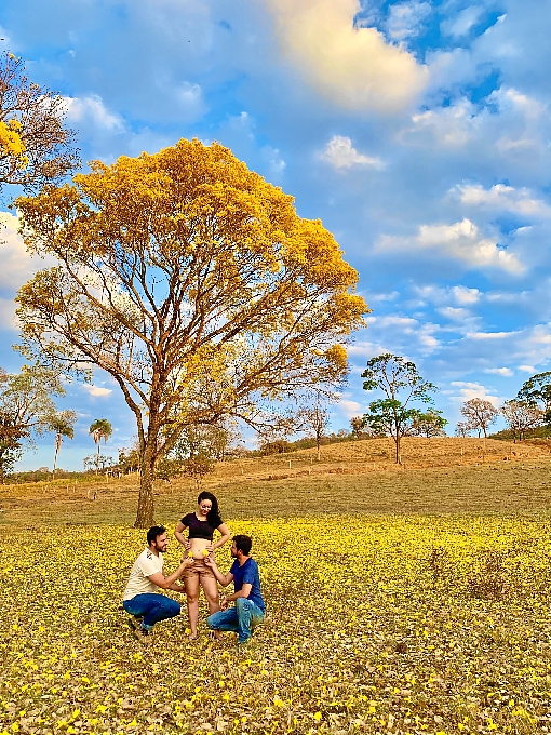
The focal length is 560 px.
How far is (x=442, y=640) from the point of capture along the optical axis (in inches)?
356

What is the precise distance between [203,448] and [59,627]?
23983mm

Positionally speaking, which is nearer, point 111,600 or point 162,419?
point 111,600

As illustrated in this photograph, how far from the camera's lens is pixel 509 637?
30.1 feet

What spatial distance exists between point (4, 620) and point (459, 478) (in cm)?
4011

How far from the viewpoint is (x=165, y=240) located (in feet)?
77.4

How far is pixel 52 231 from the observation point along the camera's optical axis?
24500mm

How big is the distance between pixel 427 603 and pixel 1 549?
1503cm

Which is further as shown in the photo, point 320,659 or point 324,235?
point 324,235

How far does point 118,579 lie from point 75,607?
2695mm

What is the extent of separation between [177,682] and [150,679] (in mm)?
401

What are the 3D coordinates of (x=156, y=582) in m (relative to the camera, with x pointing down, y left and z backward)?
(3.27, 1.82, -8.57)

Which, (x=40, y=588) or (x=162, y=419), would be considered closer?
(x=40, y=588)

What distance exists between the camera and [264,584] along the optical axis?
13.1 metres

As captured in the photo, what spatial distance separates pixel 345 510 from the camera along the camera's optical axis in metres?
32.1

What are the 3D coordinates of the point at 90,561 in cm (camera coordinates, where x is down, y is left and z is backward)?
(576, 551, -1669)

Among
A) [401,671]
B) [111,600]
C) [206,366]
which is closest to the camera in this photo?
[401,671]

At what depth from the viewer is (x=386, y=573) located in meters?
14.2

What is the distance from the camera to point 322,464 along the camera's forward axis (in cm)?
6506

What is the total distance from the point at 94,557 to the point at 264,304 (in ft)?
42.0

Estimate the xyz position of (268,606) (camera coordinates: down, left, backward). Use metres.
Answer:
(4.75, 0.14, -11.14)

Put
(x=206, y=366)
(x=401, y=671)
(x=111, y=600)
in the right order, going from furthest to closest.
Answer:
(x=206, y=366)
(x=111, y=600)
(x=401, y=671)

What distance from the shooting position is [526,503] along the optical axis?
3128 cm
